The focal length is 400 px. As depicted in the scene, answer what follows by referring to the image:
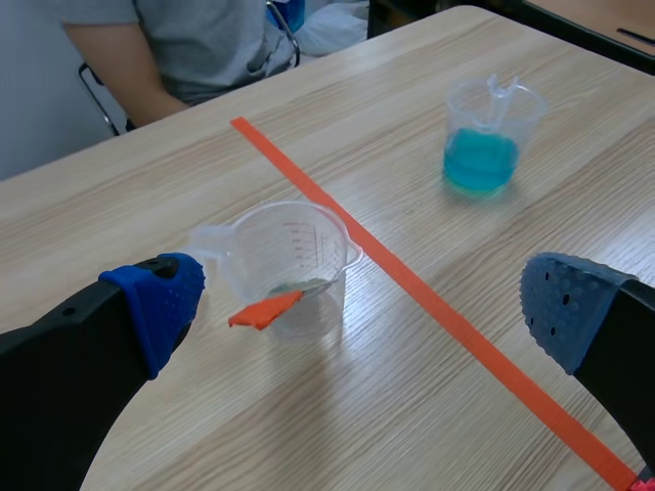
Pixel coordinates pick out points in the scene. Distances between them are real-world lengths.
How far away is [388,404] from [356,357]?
0.04 meters

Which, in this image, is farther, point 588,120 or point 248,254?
point 588,120

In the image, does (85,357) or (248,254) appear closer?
(85,357)

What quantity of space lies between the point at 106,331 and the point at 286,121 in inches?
19.03

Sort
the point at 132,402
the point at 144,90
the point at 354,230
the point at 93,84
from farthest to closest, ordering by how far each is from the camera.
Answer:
the point at 93,84, the point at 144,90, the point at 354,230, the point at 132,402

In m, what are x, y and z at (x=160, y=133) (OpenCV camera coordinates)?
(-0.218, -0.154, 0.511)

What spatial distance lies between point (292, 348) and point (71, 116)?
0.85 m

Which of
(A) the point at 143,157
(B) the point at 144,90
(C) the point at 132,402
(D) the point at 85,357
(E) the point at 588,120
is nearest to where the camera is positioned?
(D) the point at 85,357

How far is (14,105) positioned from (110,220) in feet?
1.82

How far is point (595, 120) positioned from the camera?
51.8cm

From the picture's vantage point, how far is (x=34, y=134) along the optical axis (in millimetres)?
802

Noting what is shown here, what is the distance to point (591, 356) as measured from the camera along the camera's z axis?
0.09 metres

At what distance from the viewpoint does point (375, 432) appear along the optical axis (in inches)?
11.44

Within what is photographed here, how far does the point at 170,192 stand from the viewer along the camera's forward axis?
0.45 meters

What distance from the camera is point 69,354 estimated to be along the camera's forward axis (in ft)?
0.23

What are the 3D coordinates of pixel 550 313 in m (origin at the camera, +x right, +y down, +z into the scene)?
(0.055, 0.015, 0.100)

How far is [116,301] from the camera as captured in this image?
0.269ft

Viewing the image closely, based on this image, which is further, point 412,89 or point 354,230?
point 412,89

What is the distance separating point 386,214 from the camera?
0.42m

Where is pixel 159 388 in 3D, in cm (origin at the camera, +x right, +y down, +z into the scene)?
(-13.4, 10.5, 31.2)

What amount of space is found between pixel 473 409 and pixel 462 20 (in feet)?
2.23

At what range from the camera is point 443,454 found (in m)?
0.28

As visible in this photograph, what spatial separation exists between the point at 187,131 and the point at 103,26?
0.24 meters
